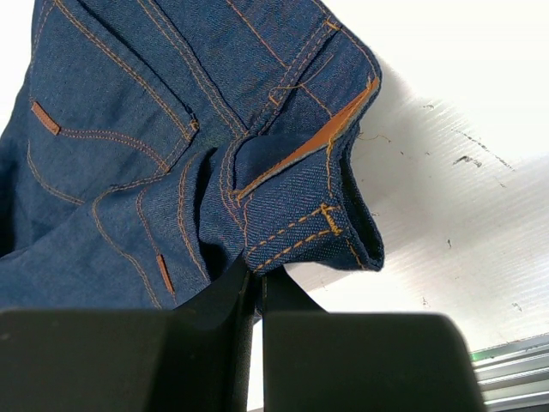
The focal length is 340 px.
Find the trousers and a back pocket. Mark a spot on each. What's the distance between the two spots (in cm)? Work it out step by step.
Trousers: pixel (180, 135), depth ~ 26.5 cm
Back pocket: pixel (107, 124), depth ~ 28.2 cm
Difference across the image ~ 6.8 cm
Depth difference = 28.2 - 26.5 = 1.7 cm
Distance = sqrt(difference across the image**2 + depth difference**2) = sqrt(6.8**2 + 1.7**2) = 7.0 cm
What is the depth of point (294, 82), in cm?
22.1
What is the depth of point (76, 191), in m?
0.316
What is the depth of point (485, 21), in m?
0.176
